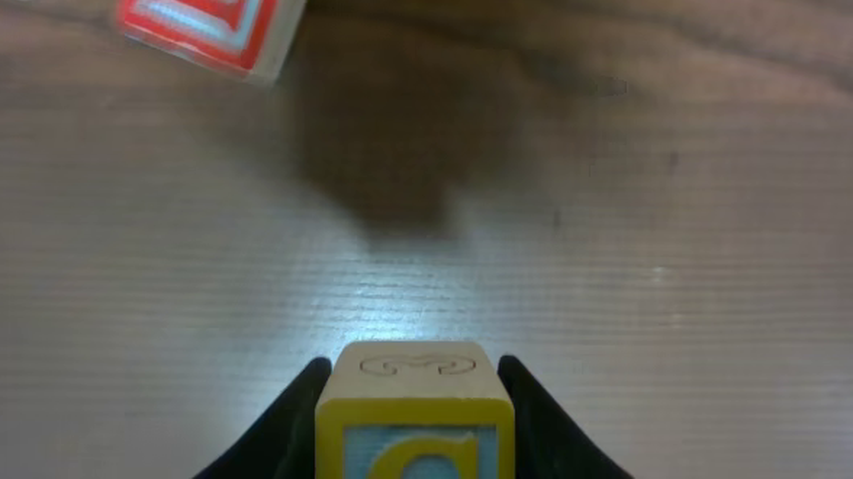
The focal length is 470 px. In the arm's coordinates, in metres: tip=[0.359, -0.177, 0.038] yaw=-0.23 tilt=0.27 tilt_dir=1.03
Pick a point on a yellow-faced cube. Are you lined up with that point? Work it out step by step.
Yellow-faced cube: pixel (414, 408)
Spot straight below the gripper: (390, 299)
Gap right in the picture ≈ -0.001 m
Gap up in the picture ≈ 0.011 m (measured in the arm's xy plane; from this camera angle, the point appears below the landing spot)
Picture right, in the arm's axes = (cos(yaw), sin(yaw)) = (cos(-0.23), sin(-0.23)) = (0.974, -0.228)
Picture up, in the arm's axes = (-sin(yaw), cos(yaw)) = (0.228, 0.974)
Move = gap right * picture right + gap up * picture up = -0.001 * (0.974, -0.228) + 0.011 * (0.228, 0.974) = (0.002, 0.011) m
New position = tip + move = (0.359, -0.177) + (0.002, 0.011) = (0.361, -0.166) m
Length of the move = sqrt(0.002^2 + 0.011^2) = 0.011 m
Lined up (within 0.02 m)? 0.011 < 0.02, so yes
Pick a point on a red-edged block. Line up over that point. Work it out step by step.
Red-edged block: pixel (211, 7)
Spot straight below the gripper: (390, 299)
Gap right in the picture ≈ -0.038 m
Gap up in the picture ≈ 0.073 m
Picture right, in the arm's axes = (cos(yaw), sin(yaw)) = (cos(-0.23), sin(-0.23)) = (0.974, -0.228)
Picture up, in the arm's axes = (-sin(yaw), cos(yaw)) = (0.228, 0.974)
Move = gap right * picture right + gap up * picture up = -0.038 * (0.974, -0.228) + 0.073 * (0.228, 0.974) = (-0.020, 0.080) m
New position = tip + move = (0.359, -0.177) + (-0.020, 0.080) = (0.339, -0.097) m
Length of the move = sqrt((-0.020)^2 + 0.080^2) = 0.082 m
Lined up before moving (within 0.02 m)? 0.082 >= 0.02, so no
